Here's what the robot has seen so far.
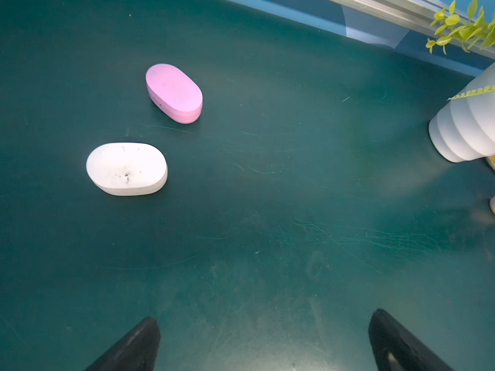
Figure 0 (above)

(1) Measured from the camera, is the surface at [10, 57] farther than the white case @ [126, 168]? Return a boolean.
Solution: True
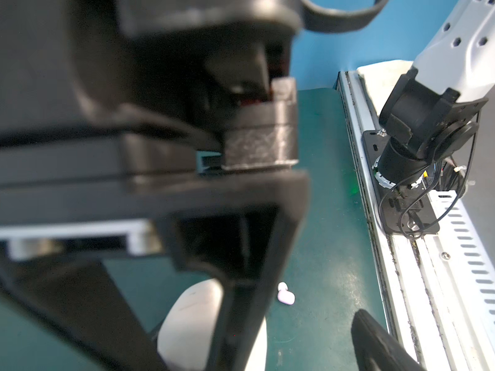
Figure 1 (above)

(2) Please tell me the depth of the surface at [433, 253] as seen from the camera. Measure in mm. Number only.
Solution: 261
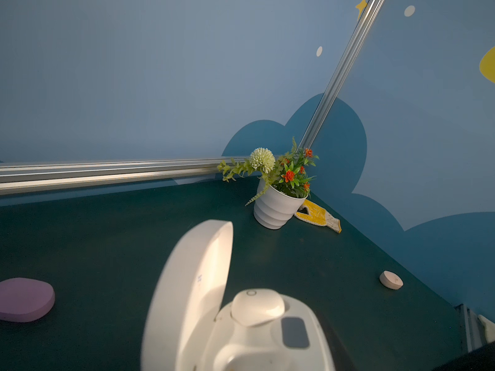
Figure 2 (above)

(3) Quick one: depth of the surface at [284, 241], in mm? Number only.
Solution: 528
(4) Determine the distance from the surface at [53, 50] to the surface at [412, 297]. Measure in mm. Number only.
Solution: 888
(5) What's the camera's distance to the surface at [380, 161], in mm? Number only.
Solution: 704
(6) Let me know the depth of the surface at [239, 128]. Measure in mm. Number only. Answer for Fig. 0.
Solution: 265
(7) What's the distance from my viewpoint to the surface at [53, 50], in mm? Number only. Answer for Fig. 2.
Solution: 324
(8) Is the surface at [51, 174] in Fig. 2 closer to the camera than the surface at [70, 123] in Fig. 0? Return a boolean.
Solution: False
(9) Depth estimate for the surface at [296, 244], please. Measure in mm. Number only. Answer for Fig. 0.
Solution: 230
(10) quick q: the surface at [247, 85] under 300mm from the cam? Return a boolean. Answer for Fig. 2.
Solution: False
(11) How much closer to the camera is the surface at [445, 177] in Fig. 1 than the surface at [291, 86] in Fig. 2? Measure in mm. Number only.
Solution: 339
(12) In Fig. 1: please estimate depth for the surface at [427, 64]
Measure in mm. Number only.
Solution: 207
